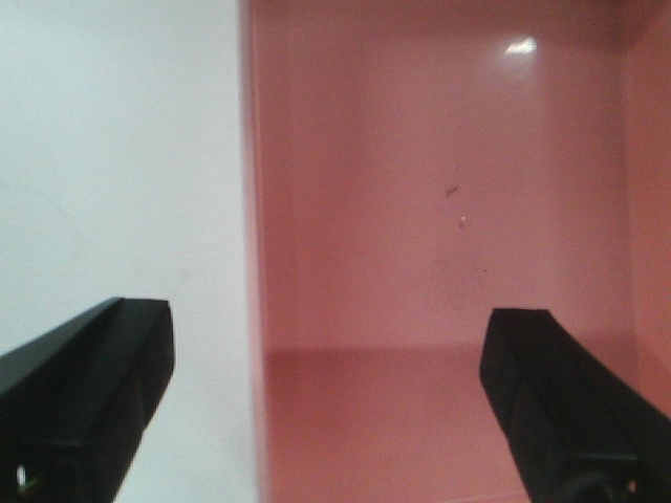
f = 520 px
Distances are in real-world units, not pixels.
The spot at [300, 112] and the spot at [341, 305] sit about 12cm from each other.
The spot at [579, 36] appears at a camera distance of 33cm.
The depth at the spot at [231, 131] is 31cm.
